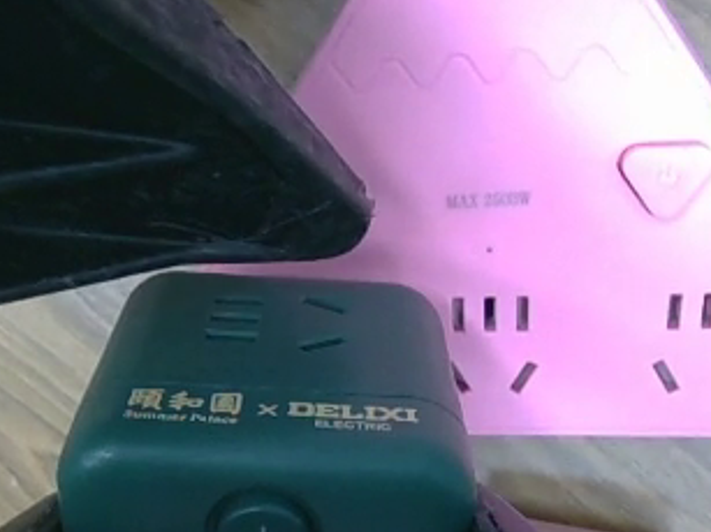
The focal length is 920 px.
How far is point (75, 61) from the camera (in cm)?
10.1
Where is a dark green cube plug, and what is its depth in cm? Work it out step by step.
Location: (267, 486)
Opposite edges: (62, 493), (471, 516)
Size in pixels = sqrt((471 - 62)^2 + (516 - 493)^2) = 410 px
Real size: about 5.4 cm
Depth = focal length * real size / size in pixels = 920 * 5.4 / 410 = 12.1 cm
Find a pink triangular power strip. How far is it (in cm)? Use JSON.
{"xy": [624, 278], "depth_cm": 17.4}
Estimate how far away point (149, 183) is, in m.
0.12
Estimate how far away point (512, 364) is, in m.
0.19
